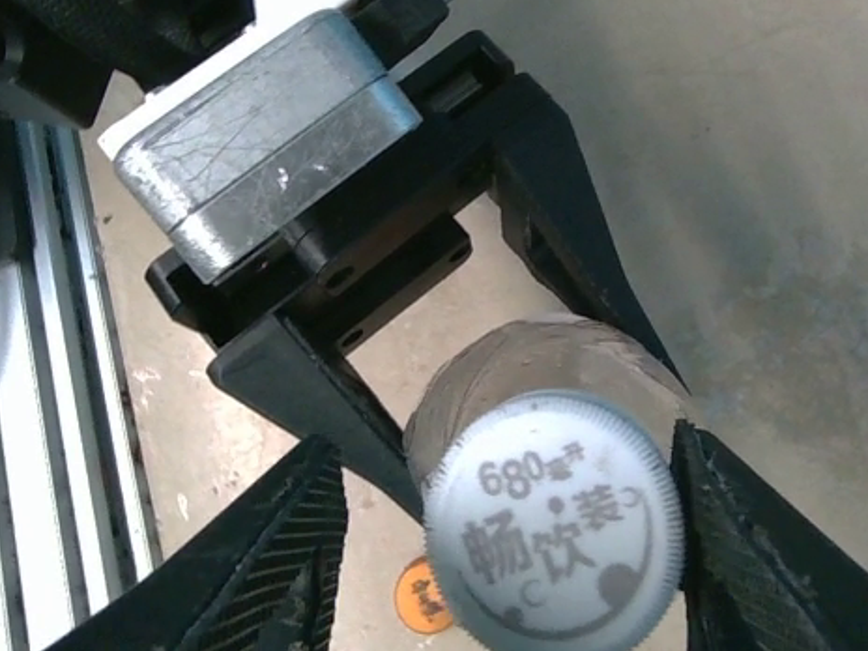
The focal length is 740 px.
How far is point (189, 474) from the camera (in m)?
0.342
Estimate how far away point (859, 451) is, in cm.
32.2
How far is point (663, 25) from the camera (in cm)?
38.9
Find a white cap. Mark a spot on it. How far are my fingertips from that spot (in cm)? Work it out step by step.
Where the fingertips would meet: at (505, 470), depth ≈ 9.6 cm
White cap: at (554, 524), depth ≈ 8.0 cm
Forward = object depth − fingertip depth = 8.0 − 9.6 = -1.6 cm
Right of the fingertips ≈ 0.5 cm
Down from the fingertips ≈ 0.1 cm
Total distance = √(forward² + right² + down²) = √((-1.6)² + 0.5² + 0.1²) = 1.7 cm
